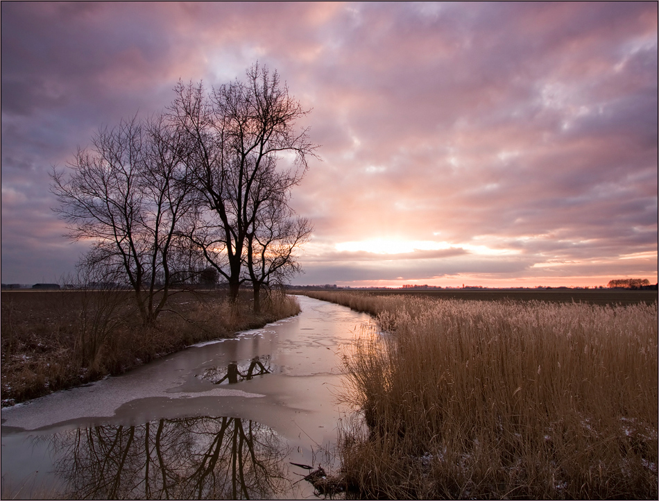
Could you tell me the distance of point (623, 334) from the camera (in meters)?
5.43

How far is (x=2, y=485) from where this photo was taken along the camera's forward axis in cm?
331

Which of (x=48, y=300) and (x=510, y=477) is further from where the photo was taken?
(x=48, y=300)

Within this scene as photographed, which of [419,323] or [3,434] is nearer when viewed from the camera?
[3,434]

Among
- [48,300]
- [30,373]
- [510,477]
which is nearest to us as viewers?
[510,477]

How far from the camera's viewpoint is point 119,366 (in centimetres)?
757

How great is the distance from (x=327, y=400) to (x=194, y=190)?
41.0 ft

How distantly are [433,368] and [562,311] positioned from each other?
510 centimetres

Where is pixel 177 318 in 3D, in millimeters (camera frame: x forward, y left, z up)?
(12406, 5593, -2496)

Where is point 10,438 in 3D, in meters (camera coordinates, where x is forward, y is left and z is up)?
(4.38, 4.15, -2.45)

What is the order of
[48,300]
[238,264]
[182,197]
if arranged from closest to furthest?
[182,197], [238,264], [48,300]

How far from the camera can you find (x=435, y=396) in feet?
14.3

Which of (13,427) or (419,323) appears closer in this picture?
(13,427)

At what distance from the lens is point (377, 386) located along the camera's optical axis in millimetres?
4938

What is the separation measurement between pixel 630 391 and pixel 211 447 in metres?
5.17

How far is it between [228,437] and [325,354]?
5497mm

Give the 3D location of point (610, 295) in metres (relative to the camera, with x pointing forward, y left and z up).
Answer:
(59.12, -49.47, -7.87)

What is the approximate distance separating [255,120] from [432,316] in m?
13.5

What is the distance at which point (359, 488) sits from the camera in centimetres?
324

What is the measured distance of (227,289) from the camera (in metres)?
17.0

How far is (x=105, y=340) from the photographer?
7746 millimetres

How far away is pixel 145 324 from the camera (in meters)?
9.87

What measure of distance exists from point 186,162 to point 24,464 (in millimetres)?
11436
